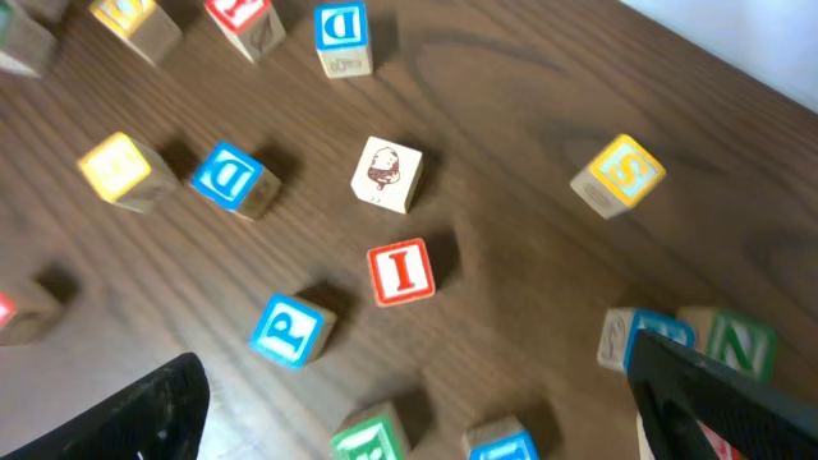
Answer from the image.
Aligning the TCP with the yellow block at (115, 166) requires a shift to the left.
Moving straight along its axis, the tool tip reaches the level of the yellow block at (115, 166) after 148 mm.
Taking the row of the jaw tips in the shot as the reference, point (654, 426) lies below it.
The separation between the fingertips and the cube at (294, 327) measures 126 mm.
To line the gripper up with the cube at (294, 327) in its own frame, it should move 56 mm left and 60 mm down.
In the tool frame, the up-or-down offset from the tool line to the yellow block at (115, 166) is 7 mm up.
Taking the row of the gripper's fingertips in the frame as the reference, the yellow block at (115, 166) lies above it.
